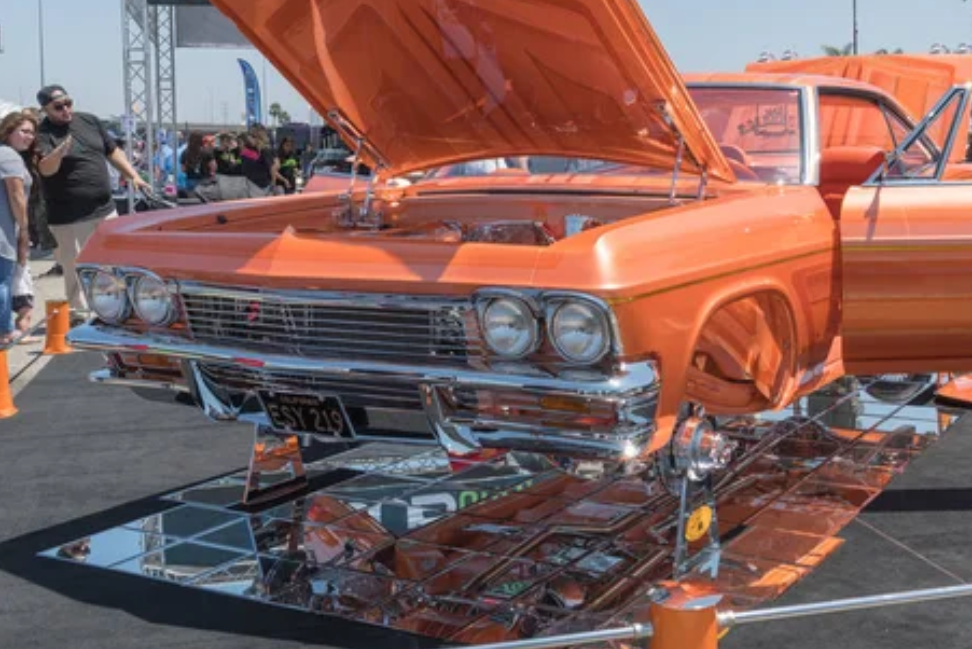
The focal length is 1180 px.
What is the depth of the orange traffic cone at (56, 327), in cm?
763.7
